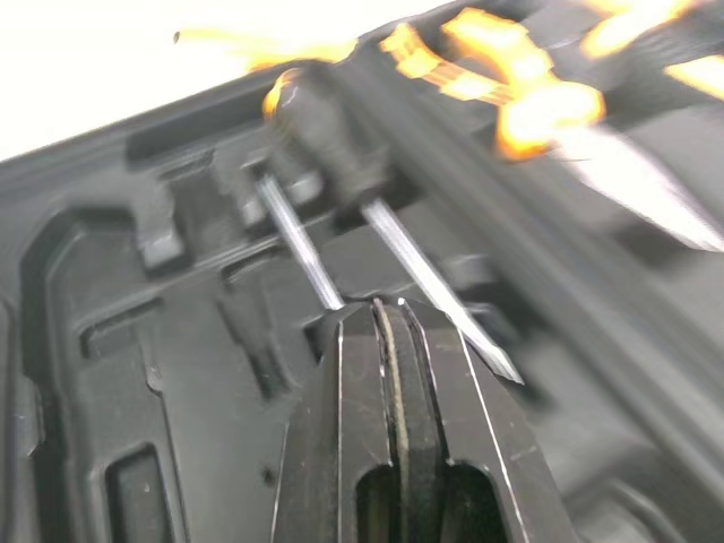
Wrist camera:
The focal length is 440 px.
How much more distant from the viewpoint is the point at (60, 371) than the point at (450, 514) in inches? The extra depth of the point at (60, 371) over the point at (450, 514) is 2.8 inches.
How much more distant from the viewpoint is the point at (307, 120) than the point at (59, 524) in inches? The extra depth of the point at (307, 120) over the point at (59, 524) is 3.0 inches.
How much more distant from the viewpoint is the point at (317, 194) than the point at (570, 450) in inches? The extra depth of the point at (317, 194) over the point at (570, 450) is 2.6 inches.
